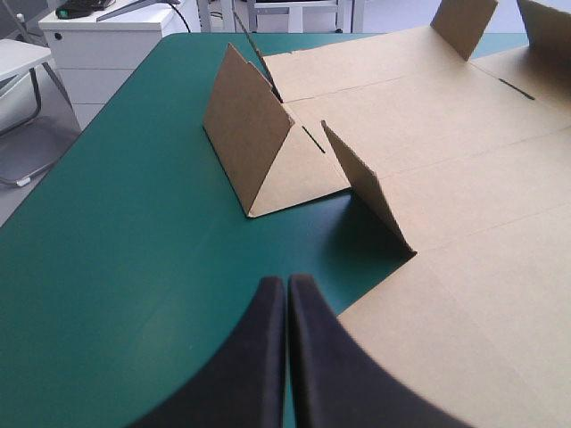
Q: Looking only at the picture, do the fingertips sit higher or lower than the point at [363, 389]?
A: In the picture, the fingertips appear higher than the point at [363, 389].
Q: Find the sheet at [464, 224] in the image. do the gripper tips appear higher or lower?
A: In the image, the gripper tips appear lower than the sheet at [464, 224].
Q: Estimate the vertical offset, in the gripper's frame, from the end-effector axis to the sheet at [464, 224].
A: It's 90 millimeters down.
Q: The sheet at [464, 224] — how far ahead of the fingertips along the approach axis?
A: Roughly 246 millimeters ahead of the tips.
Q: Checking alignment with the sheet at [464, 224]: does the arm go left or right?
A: Looks like right.
